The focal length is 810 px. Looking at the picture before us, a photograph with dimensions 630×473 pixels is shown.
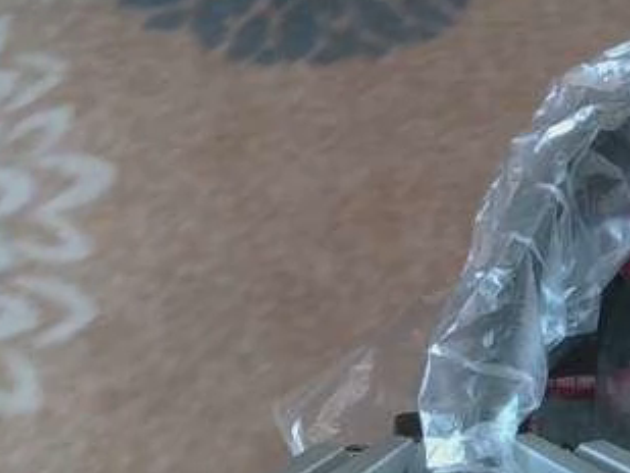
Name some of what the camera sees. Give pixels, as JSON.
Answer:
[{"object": "plastic liner", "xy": [565, 233]}]

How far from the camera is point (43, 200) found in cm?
54.1

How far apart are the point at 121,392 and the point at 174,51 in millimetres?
254

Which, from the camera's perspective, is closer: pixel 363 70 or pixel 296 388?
pixel 296 388

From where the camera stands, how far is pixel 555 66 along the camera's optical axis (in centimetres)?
59.7

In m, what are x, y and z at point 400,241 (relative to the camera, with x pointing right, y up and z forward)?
(0.057, -0.003, 0.527)

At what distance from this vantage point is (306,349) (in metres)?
0.494

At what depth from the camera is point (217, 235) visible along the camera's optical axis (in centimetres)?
53.0

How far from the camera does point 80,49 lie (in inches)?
23.57

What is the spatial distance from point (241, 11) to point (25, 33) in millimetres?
155

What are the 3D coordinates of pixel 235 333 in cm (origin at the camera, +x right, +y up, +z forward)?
(-4.7, -5.9, 49.8)

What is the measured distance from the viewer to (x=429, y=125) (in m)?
0.570

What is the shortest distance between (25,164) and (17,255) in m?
0.068

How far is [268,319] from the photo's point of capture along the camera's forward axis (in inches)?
19.82

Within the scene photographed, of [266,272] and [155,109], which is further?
[155,109]

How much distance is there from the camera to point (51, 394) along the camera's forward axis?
48.2 cm

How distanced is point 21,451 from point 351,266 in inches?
8.63
